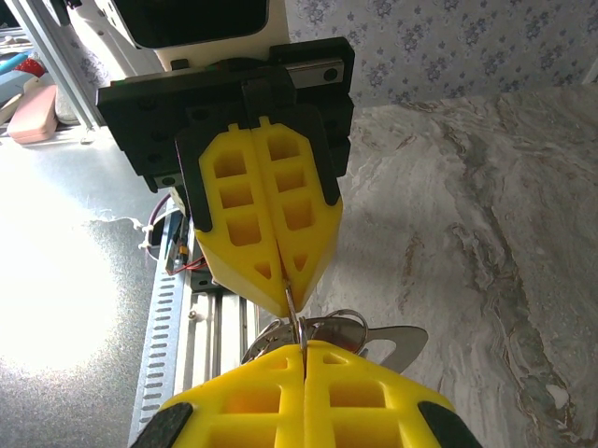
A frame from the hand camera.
range offset point (533,52) behind point (127,375): 12.3 inches
range to point (297,258): 4.7 inches
3D distance between point (127,375) and point (528,206): 21.8 inches
camera proximity point (0,135) vs point (8,211): point (8,211)
sensor-to-point (448,38) distance: 26.0 inches
